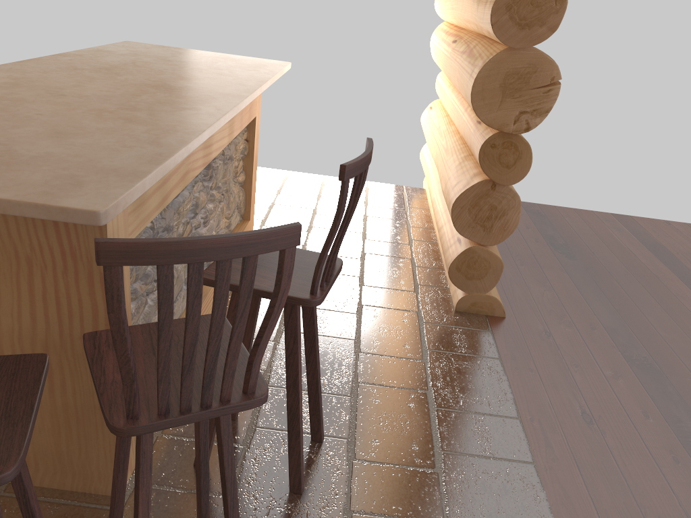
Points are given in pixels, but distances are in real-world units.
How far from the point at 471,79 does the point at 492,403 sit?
1.71 m

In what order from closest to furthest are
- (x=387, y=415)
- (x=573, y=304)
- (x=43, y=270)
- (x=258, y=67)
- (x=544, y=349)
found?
1. (x=43, y=270)
2. (x=387, y=415)
3. (x=544, y=349)
4. (x=258, y=67)
5. (x=573, y=304)

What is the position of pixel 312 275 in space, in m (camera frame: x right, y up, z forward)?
(-0.11, -0.06, 2.10)

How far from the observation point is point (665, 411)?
10.1 ft

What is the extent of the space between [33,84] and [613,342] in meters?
3.43

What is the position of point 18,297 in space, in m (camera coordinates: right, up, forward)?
(-1.02, -0.12, 1.87)

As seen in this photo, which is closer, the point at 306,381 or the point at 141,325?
the point at 141,325

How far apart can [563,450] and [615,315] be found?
5.39ft

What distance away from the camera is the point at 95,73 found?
2.95 meters

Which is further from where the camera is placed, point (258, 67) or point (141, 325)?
point (258, 67)

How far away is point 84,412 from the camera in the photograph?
80.1 inches

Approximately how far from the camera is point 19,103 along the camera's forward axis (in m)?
2.20

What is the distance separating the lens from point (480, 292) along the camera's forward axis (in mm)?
3768

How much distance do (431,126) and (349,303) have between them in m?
2.33

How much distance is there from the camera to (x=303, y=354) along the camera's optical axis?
3171 millimetres

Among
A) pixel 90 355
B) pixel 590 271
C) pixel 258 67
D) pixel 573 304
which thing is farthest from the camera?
pixel 590 271

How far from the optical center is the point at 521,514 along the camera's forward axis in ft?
7.68

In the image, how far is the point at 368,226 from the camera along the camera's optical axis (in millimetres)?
5016

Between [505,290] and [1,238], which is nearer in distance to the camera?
[1,238]

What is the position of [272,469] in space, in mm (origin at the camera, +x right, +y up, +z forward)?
(-294, -846, 2399)

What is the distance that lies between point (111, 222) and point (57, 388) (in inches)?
25.4

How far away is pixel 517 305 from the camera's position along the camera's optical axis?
4.01 metres

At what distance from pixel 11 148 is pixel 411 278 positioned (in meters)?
2.89
